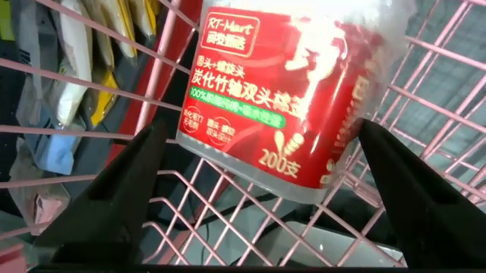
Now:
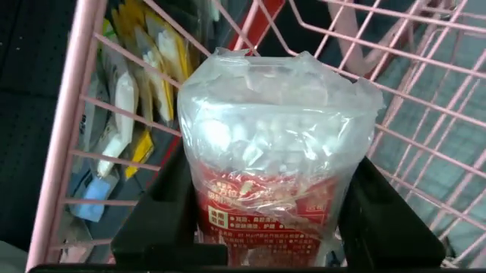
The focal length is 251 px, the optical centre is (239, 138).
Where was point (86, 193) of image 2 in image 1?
[49, 145]
